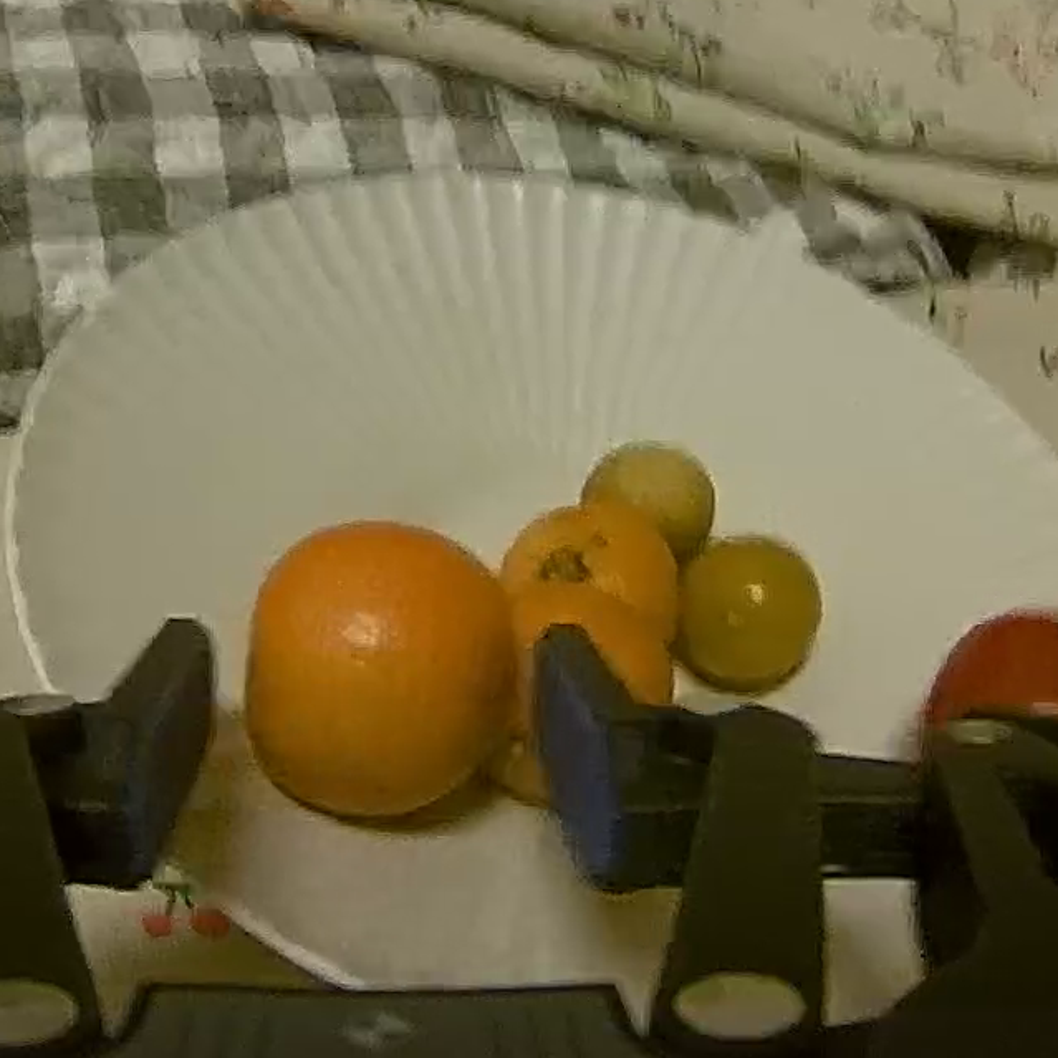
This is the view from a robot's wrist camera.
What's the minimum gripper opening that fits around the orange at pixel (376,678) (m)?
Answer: Somewhere near 0.032 metres.
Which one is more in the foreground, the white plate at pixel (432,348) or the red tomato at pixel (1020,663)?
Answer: The red tomato is the nearer one.
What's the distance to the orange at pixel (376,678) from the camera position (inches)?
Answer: That's 5.5 inches.
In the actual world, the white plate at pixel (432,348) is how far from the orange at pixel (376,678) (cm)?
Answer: About 13.6 centimetres.
